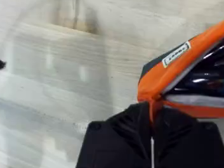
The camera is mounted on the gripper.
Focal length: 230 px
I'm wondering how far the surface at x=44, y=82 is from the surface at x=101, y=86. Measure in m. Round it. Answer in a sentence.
Between the surface at x=101, y=86 and the surface at x=44, y=82, the distance is 0.10 meters.
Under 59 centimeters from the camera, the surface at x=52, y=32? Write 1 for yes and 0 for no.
1
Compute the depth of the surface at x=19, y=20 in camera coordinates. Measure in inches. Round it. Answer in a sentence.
From the viewpoint of this photo, the surface at x=19, y=20 is 15 inches away.
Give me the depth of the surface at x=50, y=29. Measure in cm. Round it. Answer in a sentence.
Looking through the camera, the surface at x=50, y=29 is about 37 centimeters away.
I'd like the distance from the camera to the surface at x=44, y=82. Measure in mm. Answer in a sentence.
Measured from the camera, the surface at x=44, y=82 is 382 millimeters away.
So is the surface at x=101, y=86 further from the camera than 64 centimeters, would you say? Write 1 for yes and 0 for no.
0
